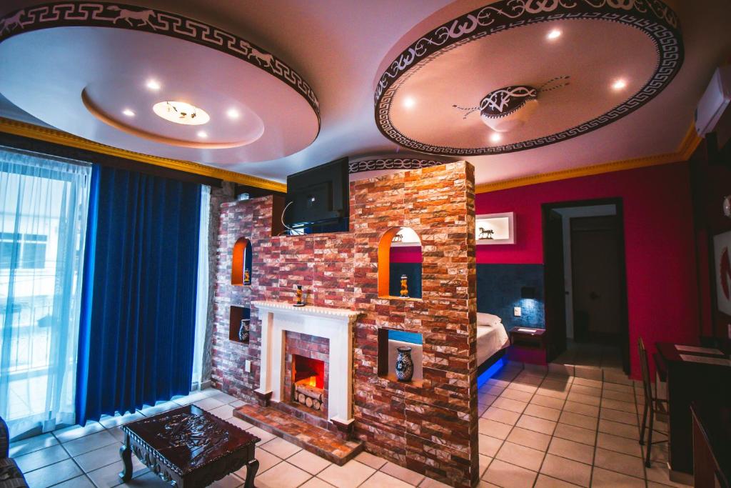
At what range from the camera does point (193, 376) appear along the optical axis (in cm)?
430

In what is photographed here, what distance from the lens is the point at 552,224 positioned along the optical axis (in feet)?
19.5

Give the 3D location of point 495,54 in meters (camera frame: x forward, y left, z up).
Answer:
(1.68, -0.68, 0.99)

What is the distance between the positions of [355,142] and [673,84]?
8.78 ft

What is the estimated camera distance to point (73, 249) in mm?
3318

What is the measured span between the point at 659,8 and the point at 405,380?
107 inches

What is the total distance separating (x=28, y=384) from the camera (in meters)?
3.04

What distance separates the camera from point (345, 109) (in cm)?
278

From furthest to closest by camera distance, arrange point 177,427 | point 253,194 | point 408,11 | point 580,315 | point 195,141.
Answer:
point 580,315 → point 253,194 → point 195,141 → point 177,427 → point 408,11

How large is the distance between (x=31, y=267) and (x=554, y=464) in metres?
5.04

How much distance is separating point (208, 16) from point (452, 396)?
2.92m

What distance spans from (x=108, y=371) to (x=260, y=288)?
69.5 inches

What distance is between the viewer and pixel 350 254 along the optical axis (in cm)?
313

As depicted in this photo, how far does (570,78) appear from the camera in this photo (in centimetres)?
191

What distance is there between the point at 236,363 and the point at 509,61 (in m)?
4.22

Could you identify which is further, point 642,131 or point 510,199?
point 510,199

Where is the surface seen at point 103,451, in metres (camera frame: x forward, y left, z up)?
(2.90, 2.37, -1.87)

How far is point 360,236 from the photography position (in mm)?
3068

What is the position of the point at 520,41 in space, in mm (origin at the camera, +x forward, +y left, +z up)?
(1570, -755, 990)

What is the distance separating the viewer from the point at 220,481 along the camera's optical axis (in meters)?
2.49

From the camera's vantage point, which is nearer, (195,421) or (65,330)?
(195,421)

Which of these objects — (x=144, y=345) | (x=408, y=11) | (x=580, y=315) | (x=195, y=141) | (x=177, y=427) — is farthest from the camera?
(x=580, y=315)
